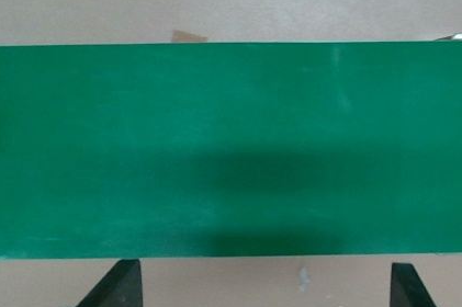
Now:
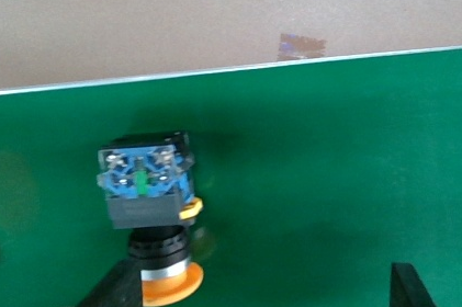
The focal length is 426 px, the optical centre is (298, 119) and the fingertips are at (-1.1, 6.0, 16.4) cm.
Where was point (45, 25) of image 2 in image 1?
out of view
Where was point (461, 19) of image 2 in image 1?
[315, 28]
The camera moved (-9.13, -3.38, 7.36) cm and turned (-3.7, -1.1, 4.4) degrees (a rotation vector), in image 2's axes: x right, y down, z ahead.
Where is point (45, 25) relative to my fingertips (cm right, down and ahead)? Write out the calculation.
Same point in image 1: out of view, so can't triangulate
Depth by eye: about 27.2 cm
Right of the camera = (x - centre x) * depth / focal length = (45 - 298) * 27.2 / 426 = -16.2 cm
Down from the camera = (y - centre y) * depth / focal length = (25 - 119) * 27.2 / 426 = -6.0 cm
From the fingertips = (right, down, depth) - fingertips = (-16.2, -6.0, 27.2) - (-1.1, 6.0, 16.4) = (-15.1, -12.0, 10.8) cm
Would the fingertips close on that exact spot? no
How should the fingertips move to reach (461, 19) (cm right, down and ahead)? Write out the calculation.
Same point in image 1: (315, 28)
Lens distortion: small
Corrected for the turn = (315, 28) rotated by (3.7, 1.1, -4.4) degrees = (315, -3)
Shift in x = 315 - 461 = -146 px
Pixels from centre = 315 - 298 = 17 px
Depth = (focal length * move right - pixels from centre * move ahead) / shift = (426 * (-9.13) - 17 * 7.36) / (-146) = (-3889.38 - 125.12) / (-146) = -4014.5 / (-146) = 27.5 cm
Right of the camera = (x - centre x) * depth / focal length = (461 - 298) * 27.5 / 426 = 10.5 cm
Down from the camera = (y - centre y) * depth / focal length = (19 - 119) * 27.5 / 426 = -6.5 cm
From the fingertips = (right, down, depth) - fingertips = (10.5, -6.5, 27.5) - (-1.1, 6.0, 16.4) = (11.6, -12.5, 11.1) cm
Would the fingertips close on that exact spot? no
